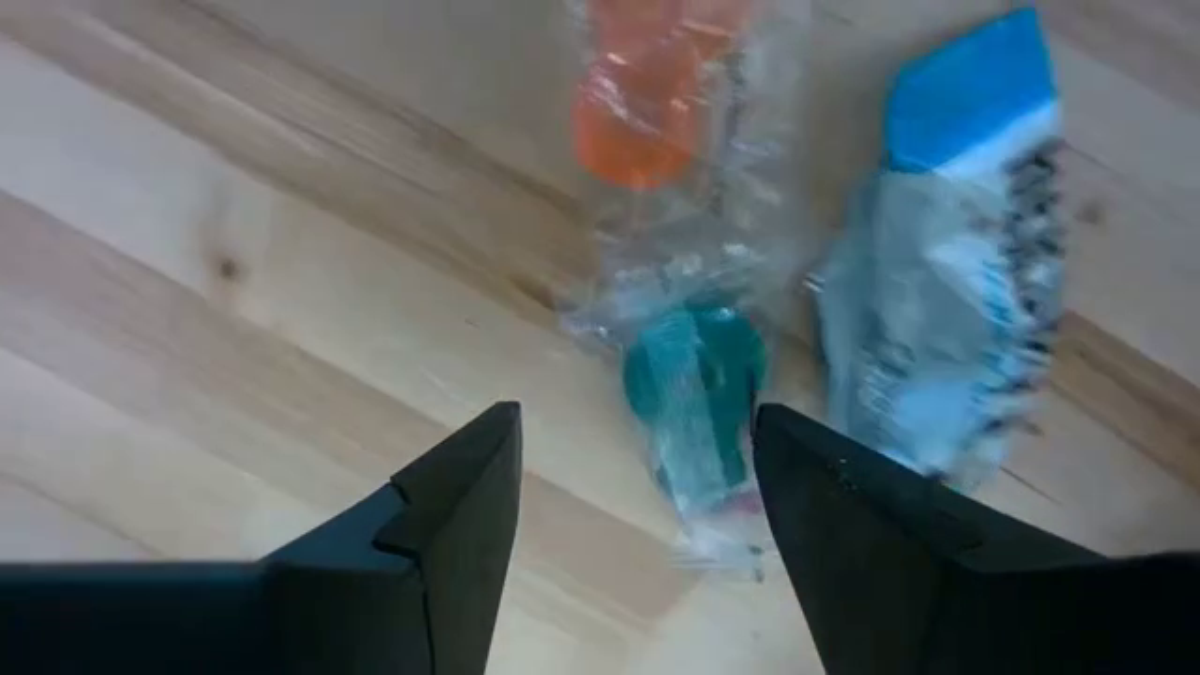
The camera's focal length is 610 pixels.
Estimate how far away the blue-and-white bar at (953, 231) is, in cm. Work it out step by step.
Actual size: about 3.2 cm
Opposite edges: (860, 193), (1063, 277)
Size in the image = sqrt((1063 - 860)^2 + (277 - 193)^2) = 220 px
Depth = focal length * actual size / size in the image = 610 * 3.2 / 220 = 8.9 cm
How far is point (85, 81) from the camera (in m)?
0.11
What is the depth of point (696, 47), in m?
0.09
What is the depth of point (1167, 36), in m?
0.08
